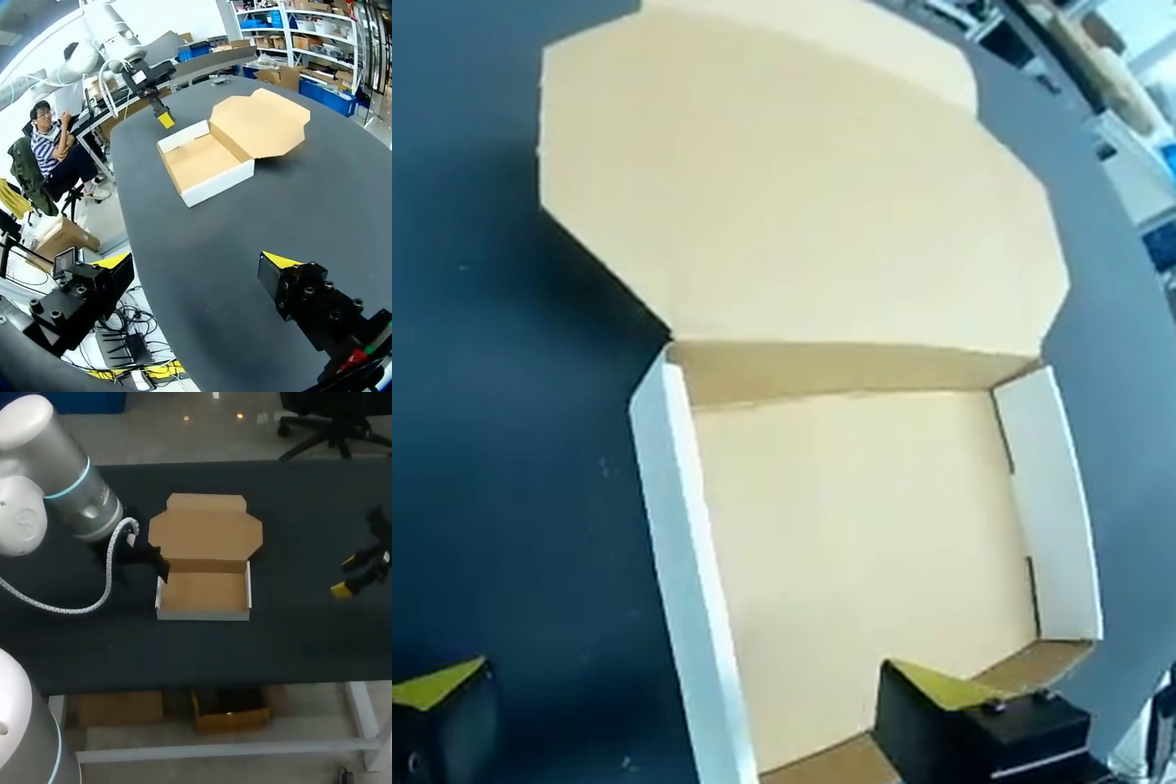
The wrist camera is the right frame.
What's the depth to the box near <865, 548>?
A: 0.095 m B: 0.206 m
B: 0.206 m
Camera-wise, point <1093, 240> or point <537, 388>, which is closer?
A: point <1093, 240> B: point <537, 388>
B: point <537, 388>
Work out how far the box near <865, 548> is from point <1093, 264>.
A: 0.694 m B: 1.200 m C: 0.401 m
C: 0.401 m
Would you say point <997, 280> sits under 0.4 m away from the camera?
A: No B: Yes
B: Yes
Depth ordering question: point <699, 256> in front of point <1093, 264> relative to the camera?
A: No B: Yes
B: Yes
